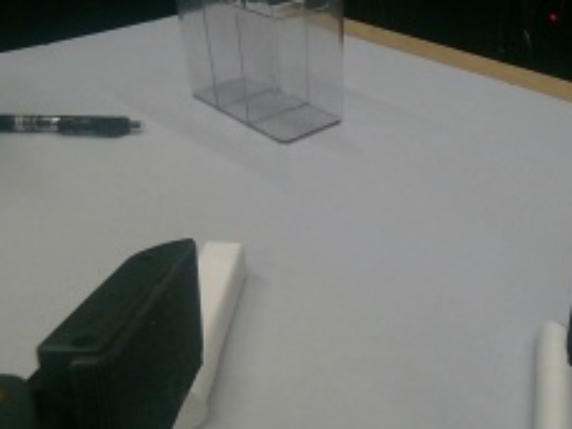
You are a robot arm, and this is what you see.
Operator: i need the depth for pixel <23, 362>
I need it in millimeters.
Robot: About 230 millimeters.
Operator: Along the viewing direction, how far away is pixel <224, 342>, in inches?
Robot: It's roughly 8.8 inches from the lens.
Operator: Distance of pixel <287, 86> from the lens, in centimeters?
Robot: Close to 38.7 centimeters.
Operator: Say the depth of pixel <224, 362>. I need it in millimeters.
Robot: Somewhere near 224 millimeters.
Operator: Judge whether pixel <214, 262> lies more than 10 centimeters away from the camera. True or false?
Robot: True.
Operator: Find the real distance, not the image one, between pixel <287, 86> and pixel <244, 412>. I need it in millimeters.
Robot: approx 246 millimeters
